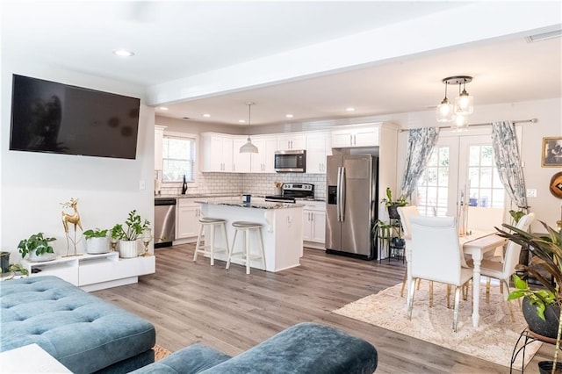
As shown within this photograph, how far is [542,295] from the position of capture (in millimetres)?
2191

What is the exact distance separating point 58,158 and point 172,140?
369cm

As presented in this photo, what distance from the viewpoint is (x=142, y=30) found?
304cm

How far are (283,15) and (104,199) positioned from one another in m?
3.24

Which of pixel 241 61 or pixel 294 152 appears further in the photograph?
pixel 294 152

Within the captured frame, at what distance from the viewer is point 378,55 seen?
2.94m

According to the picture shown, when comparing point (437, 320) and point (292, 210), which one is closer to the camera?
point (437, 320)

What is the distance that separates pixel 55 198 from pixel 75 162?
1.48ft

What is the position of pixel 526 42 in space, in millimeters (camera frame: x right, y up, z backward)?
(2039, 1200, -3195)

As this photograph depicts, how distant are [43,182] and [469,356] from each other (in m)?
4.41

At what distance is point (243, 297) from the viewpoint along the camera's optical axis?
429 centimetres

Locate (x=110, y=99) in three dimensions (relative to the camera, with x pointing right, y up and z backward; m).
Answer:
(-1.93, 0.99, -4.34)

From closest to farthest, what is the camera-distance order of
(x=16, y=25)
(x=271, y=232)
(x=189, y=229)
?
(x=16, y=25), (x=271, y=232), (x=189, y=229)

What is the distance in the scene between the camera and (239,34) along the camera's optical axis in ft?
10.1

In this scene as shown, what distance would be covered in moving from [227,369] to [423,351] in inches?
90.3

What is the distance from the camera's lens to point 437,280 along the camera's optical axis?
3580 mm

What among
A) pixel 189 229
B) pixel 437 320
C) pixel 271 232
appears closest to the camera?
pixel 437 320

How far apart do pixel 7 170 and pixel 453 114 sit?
4.64m

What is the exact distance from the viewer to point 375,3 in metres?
2.50

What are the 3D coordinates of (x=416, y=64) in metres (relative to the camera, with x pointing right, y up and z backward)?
(1.34, 1.21, -3.81)

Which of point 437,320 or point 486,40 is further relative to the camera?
point 437,320

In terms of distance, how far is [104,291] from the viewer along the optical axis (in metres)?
4.42

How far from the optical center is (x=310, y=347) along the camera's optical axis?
1.39 meters
